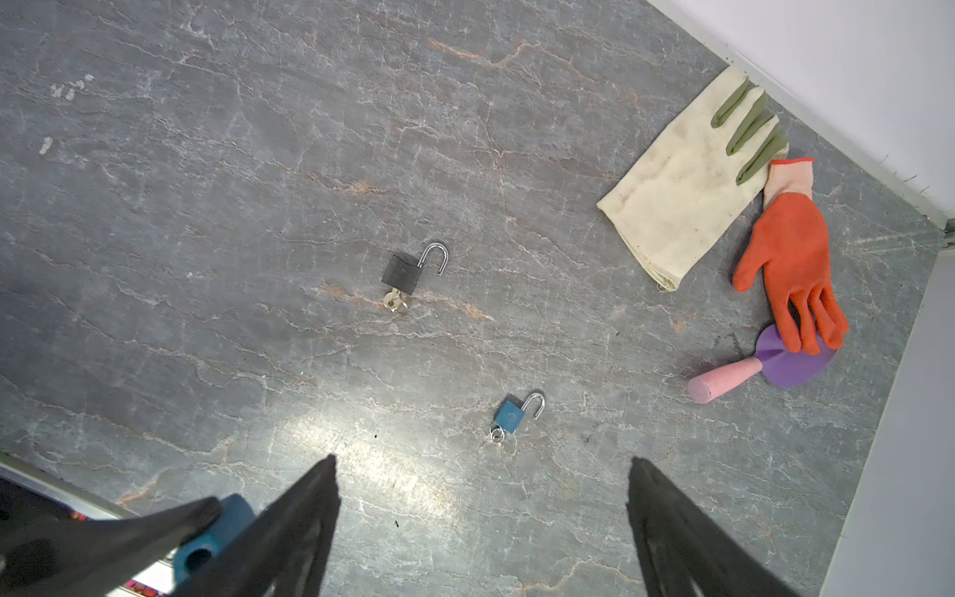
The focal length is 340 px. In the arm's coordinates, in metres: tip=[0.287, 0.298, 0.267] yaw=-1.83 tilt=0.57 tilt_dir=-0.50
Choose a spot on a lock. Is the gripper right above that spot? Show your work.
Lock: at (403, 272)
Where the gripper would land: (442, 360)
Offset right in the picture ≈ -0.040 m
Offset up in the picture ≈ 0.084 m
Picture right, in the arm's axes = (cos(yaw), sin(yaw)) = (cos(-1.83), sin(-1.83)) = (-0.256, -0.967)
Picture up, in the arm's axes = (-sin(yaw), cos(yaw)) = (0.967, -0.256)
Move = offset right × picture right + offset up × picture up = -0.040 × (-0.256, -0.967) + 0.084 × (0.967, -0.256) = (0.091, 0.017) m
Goal = tip + move = (0.287, 0.298) + (0.091, 0.017) = (0.378, 0.315) m
Length of the move = √(0.091² + 0.017²) = 0.093 m
Lined up (within 0.02 m)? 0.093 ≥ 0.02, so no
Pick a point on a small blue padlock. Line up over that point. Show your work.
Small blue padlock: at (509, 417)
Where the gripper would land: (442, 360)
Offset right in the picture ≈ 0.068 m
Offset up in the picture ≈ -0.054 m
Picture right, in the arm's axes = (cos(yaw), sin(yaw)) = (cos(-1.83), sin(-1.83)) = (-0.256, -0.967)
Picture up, in the arm's axes = (-sin(yaw), cos(yaw)) = (0.967, -0.256)
Move = offset right × picture right + offset up × picture up = 0.068 × (-0.256, -0.967) + (-0.054) × (0.967, -0.256) = (-0.070, -0.052) m
Goal = tip + move = (0.287, 0.298) + (-0.070, -0.052) = (0.217, 0.246) m
Length of the move = √((-0.070)² + (-0.052)²) = 0.087 m
Lined up before the move (within 0.02 m)? 0.087 ≥ 0.02, so no
